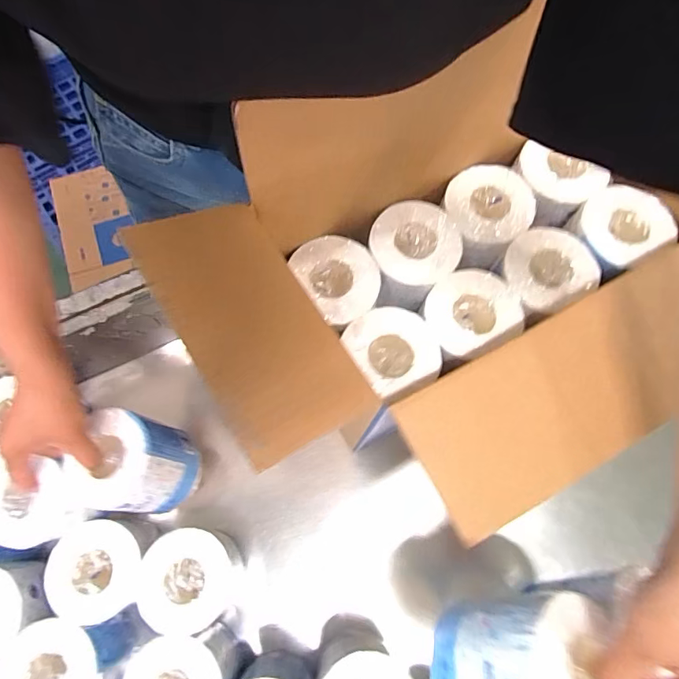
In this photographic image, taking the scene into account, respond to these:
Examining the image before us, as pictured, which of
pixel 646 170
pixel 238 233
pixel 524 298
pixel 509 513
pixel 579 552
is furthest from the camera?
pixel 579 552

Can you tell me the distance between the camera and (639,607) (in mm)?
300

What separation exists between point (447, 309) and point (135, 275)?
1.170 feet

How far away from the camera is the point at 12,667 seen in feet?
1.417

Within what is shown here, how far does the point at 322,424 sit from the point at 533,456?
14.8 centimetres

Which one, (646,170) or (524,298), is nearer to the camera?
(646,170)

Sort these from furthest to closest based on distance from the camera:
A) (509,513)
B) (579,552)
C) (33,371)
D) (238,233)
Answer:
1. (579,552)
2. (33,371)
3. (238,233)
4. (509,513)

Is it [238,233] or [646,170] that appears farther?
[238,233]

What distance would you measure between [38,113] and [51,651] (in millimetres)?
488

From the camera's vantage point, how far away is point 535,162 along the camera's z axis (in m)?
0.521

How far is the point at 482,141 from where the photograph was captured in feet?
1.505

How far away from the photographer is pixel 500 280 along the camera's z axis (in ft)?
1.553

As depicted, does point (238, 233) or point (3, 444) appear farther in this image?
point (3, 444)

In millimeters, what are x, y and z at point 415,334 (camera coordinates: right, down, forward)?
(72, -5, 441)

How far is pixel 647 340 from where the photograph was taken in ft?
1.139

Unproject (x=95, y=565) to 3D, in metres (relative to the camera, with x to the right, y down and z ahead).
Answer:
(-0.258, 0.238, 0.471)

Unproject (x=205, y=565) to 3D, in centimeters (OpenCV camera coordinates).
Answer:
(-14.2, 23.7, 47.6)

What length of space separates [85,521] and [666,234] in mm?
688

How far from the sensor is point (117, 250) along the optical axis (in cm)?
149.8

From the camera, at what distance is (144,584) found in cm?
46.4

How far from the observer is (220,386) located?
27.5 cm

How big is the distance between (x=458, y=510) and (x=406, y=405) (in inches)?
2.98

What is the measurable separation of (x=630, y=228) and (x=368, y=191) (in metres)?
0.282
